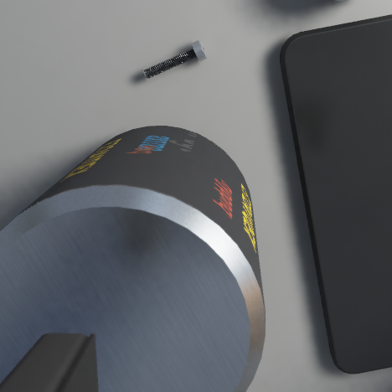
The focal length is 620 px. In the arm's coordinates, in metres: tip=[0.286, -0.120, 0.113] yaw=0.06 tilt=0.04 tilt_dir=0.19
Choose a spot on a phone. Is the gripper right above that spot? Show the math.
Phone: at (390, 186)
Where the gripper would land: (264, 183)
Offset right in the picture ≈ 0.051 m
Offset up in the picture ≈ 0.001 m
Picture right, in the arm's axes = (cos(yaw), sin(yaw)) = (cos(0.06), sin(0.06)) = (0.998, 0.060)
Picture up, in the arm's axes = (-sin(yaw), cos(yaw)) = (-0.060, 0.998)
Move = offset right · picture right + offset up · picture up = 0.051 · (0.998, 0.060) + 0.001 · (-0.060, 0.998) = (0.051, 0.004) m
Goal = tip + move = (0.286, -0.120) + (0.051, 0.004) = (0.337, -0.116) m
Distance to move = √(0.051² + 0.004²) = 0.051 m
Lined up (within 0.02 m)? 0.051 ≥ 0.02, so no
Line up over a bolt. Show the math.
Bolt: at (177, 60)
Where the gripper would land: (264, 183)
Offset right in the picture ≈ -0.034 m
Offset up in the picture ≈ 0.050 m
Picture right, in the arm's axes = (cos(yaw), sin(yaw)) = (cos(0.06), sin(0.06)) = (0.998, 0.060)
Picture up, in the arm's axes = (-sin(yaw), cos(yaw)) = (-0.060, 0.998)
Move = offset right · picture right + offset up · picture up = -0.034 · (0.998, 0.060) + 0.050 · (-0.060, 0.998) = (-0.037, 0.048) m
Goal = tip + move = (0.286, -0.120) + (-0.037, 0.048) = (0.249, -0.072) m
Distance to move = √((-0.037)² + 0.048²) = 0.061 m
Lined up before the move (within 0.02 m)? 0.061 ≥ 0.02, so no
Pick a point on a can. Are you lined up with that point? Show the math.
Can: at (132, 272)
Where the gripper would land: (264, 183)
Offset right in the picture ≈ -0.037 m
Offset up in the picture ≈ 0.004 m
Picture right, in the arm's axes = (cos(yaw), sin(yaw)) = (cos(0.06), sin(0.06)) = (0.998, 0.060)
Picture up, in the arm's axes = (-sin(yaw), cos(yaw)) = (-0.060, 0.998)
Move = offset right · picture right + offset up · picture up = -0.037 · (0.998, 0.060) + 0.004 · (-0.060, 0.998) = (-0.037, 0.002) m
Goal = tip + move = (0.286, -0.120) + (-0.037, 0.002) = (0.249, -0.118) m
Distance to move = √((-0.037)² + 0.002²) = 0.037 m
Lined up (within 0.02 m)? 0.037 ≥ 0.02, so no
